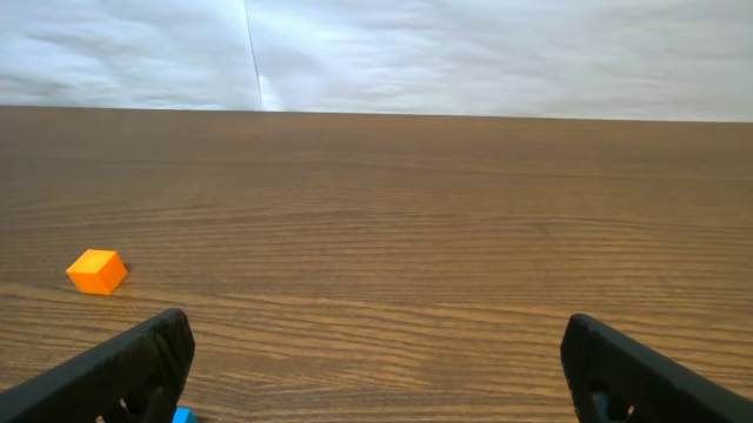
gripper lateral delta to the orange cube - left 22.6 cm
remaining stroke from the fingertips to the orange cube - 17.1 cm
